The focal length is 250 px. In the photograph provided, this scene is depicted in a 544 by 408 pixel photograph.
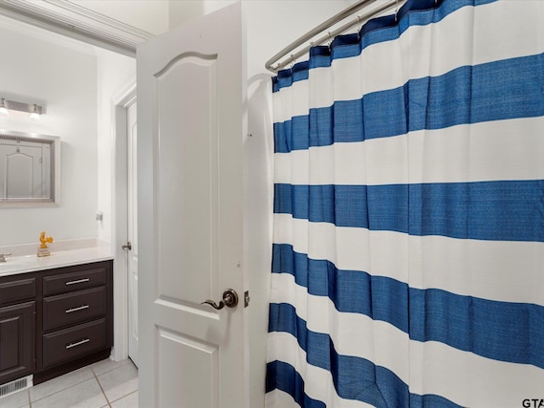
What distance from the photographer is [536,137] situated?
0.59m

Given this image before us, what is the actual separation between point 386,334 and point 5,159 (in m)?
3.07

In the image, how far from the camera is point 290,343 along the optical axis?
1.19 metres

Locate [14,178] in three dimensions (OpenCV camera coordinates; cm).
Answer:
(-227, -23, 212)

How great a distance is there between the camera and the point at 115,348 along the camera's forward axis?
217 centimetres

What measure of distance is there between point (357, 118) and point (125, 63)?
215cm

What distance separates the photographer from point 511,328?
0.61m

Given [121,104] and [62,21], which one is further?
[121,104]

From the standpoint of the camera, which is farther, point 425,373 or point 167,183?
point 167,183

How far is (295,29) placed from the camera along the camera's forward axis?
1276mm

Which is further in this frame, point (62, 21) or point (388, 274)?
point (62, 21)

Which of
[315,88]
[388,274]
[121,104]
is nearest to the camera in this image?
[388,274]

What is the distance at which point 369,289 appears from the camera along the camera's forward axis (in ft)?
2.93

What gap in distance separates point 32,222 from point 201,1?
7.77 ft

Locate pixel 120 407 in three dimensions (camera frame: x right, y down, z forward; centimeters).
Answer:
(-103, 139, 166)

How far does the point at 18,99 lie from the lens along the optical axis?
2.14 metres

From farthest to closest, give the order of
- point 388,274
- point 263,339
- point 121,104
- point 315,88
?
point 121,104 → point 263,339 → point 315,88 → point 388,274

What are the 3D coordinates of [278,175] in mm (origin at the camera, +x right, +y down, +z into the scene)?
(31, -142, 1236)

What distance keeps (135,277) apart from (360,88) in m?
2.20

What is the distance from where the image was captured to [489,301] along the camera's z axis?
2.09ft

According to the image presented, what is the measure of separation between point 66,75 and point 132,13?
1.74 m

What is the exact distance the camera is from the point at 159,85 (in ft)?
3.78

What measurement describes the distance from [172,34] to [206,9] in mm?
378
